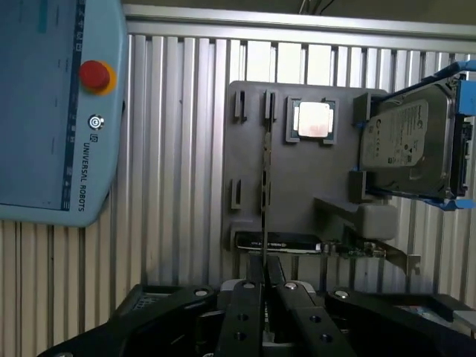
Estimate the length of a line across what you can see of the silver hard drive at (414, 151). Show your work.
Actual size ≈ 10.1 cm
Endpoints: (412, 196), (418, 88)
Size in the image = sqrt((418 - 412)^2 + (196 - 88)^2) = 108 px
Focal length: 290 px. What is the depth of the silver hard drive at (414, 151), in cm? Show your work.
Depth = focal length * actual size / size in the image = 290 * 10.1 / 108 = 27.1 cm
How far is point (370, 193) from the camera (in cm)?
34.7
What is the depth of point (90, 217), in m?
0.340
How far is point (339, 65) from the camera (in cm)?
38.1
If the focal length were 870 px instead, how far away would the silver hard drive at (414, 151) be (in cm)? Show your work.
Depth = focal length * actual size / size in the image = 870 * 10.1 / 108 = 81.4 cm
